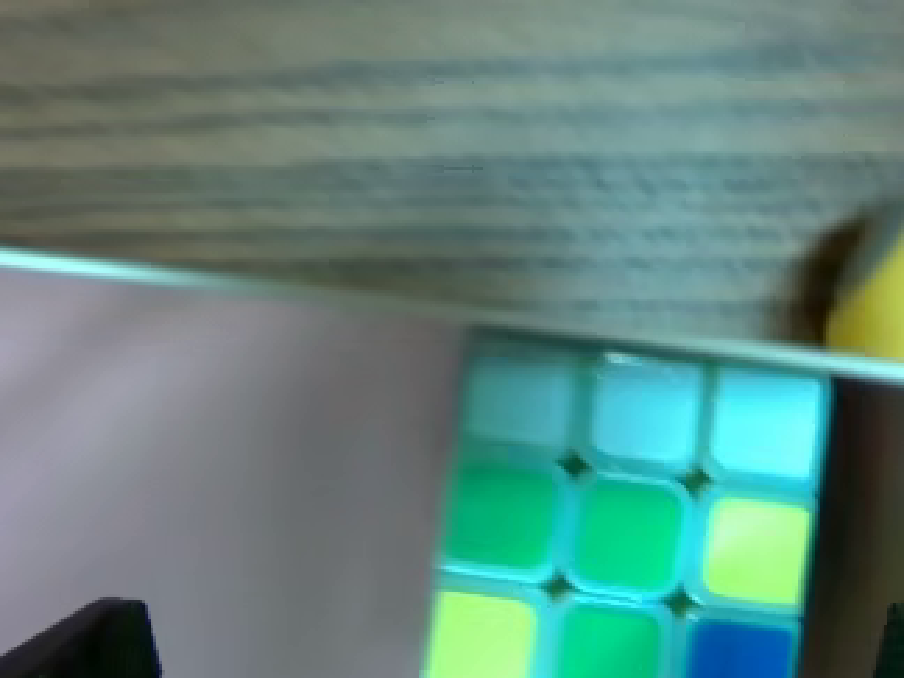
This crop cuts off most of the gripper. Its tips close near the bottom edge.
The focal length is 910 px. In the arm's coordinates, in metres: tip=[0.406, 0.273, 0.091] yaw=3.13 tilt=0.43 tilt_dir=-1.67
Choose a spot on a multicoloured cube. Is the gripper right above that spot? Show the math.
Multicoloured cube: pixel (623, 562)
Spot straight below the gripper: (489, 551)
Gap right in the image ≈ 0.020 m
Gap up in the image ≈ -0.002 m
Image right, in the arm's axes = (cos(yaw), sin(yaw)) = (cos(3.13), sin(3.13)) = (-1.000, 0.012)
Image up, in the arm's axes = (-sin(yaw), cos(yaw)) = (-0.012, -1.000)
Move = gap right · image right + gap up · image up = 0.020 · (-1.000, 0.012) + (-0.002) · (-0.012, -1.000) = (-0.020, 0.002) m
Target = tip + move = (0.406, 0.273) + (-0.020, 0.002) = (0.386, 0.275) m
Length of the move = √((-0.020)² + 0.002²) = 0.02010 m
Lined up (within 0.02 m)? 0.02010 ≥ 0.02, so no
